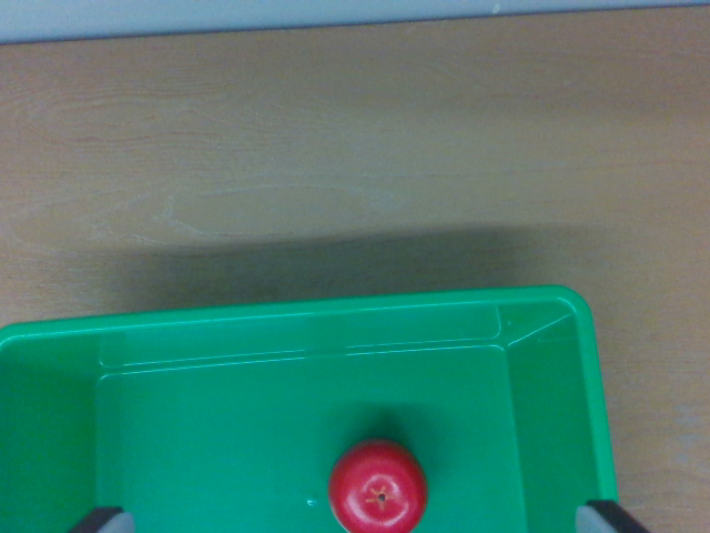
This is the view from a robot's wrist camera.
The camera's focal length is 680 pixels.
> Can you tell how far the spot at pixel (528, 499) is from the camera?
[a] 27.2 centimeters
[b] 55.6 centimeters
[b] 55.6 centimeters
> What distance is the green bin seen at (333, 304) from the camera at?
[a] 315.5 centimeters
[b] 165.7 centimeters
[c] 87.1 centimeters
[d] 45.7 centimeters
[d] 45.7 centimeters
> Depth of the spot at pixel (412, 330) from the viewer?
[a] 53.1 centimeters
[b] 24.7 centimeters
[a] 53.1 centimeters
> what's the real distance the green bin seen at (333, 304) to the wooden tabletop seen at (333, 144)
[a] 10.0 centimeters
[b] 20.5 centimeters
[b] 20.5 centimeters
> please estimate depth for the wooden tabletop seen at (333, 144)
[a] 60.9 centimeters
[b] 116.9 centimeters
[a] 60.9 centimeters
